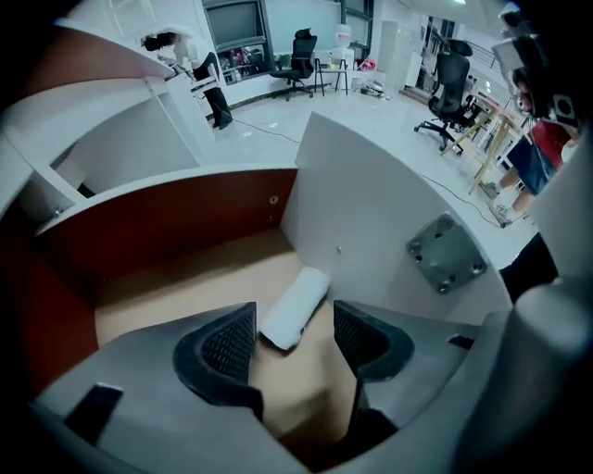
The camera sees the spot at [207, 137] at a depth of 103.6 centimetres.
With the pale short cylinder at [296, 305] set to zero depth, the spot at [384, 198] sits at -3.8 centimetres.
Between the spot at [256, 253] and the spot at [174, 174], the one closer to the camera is the spot at [174, 174].
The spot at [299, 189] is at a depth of 15.9 centimetres.
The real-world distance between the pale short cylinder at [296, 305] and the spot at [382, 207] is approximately 11.8 centimetres.
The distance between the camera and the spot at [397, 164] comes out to 8.0 centimetres.
